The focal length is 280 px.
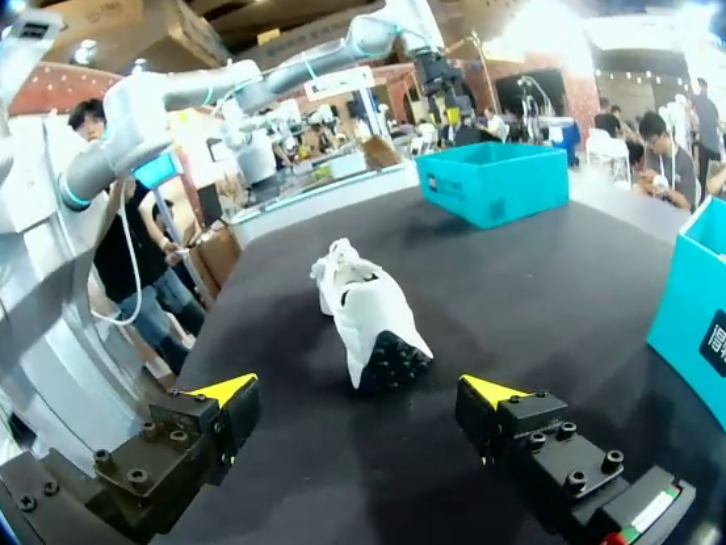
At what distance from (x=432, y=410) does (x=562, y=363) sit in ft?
0.504

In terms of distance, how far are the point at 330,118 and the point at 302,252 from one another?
91.53 inches

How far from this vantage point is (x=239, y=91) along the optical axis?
591mm

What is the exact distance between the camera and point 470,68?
4637 millimetres

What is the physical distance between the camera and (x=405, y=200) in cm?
91.8

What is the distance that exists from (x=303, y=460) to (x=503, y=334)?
0.869 feet

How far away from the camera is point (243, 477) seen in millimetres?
207

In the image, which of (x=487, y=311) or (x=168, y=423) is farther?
(x=487, y=311)

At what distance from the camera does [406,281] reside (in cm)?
46.7

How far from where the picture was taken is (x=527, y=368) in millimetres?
246

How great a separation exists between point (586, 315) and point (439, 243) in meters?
0.337

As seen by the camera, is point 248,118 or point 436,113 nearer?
point 436,113

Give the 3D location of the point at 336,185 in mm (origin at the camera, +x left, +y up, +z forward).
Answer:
(143, 475, 1459)

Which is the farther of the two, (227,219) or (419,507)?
(227,219)

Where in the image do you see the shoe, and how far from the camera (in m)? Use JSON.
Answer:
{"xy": [369, 309], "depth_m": 0.241}

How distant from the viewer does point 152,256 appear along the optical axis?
3.306 ft

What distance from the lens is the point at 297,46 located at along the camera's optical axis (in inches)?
192.12

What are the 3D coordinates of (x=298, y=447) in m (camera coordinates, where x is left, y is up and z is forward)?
(0.065, -0.178, 0.237)
